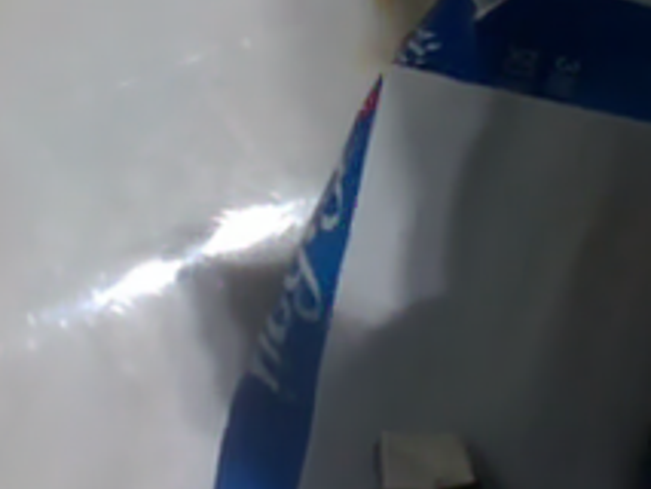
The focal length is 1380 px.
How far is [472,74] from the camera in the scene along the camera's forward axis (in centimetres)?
21.2

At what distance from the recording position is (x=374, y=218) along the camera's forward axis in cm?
21.5

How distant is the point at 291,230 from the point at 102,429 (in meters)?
0.050

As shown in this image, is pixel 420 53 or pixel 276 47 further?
pixel 276 47

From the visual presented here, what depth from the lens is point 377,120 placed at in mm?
217

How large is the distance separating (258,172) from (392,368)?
55 mm

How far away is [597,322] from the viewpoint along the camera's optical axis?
0.654ft

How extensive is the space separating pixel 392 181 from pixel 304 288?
26 millimetres

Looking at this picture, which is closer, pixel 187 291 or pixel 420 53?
pixel 420 53

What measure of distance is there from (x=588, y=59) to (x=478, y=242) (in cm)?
3.3

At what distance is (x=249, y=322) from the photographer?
0.830ft

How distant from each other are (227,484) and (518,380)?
61 mm

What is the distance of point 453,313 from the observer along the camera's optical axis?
206mm

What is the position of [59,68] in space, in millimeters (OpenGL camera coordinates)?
(-48, 32, -248)

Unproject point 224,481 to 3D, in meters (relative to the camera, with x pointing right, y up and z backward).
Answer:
(-0.017, -0.040, -0.238)

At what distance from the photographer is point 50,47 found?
247mm

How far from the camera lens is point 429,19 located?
23.2 cm

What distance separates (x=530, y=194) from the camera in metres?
0.204

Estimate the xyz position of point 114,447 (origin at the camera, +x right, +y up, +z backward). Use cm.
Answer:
(-3.9, -3.7, -25.6)

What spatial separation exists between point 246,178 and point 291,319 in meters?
0.033
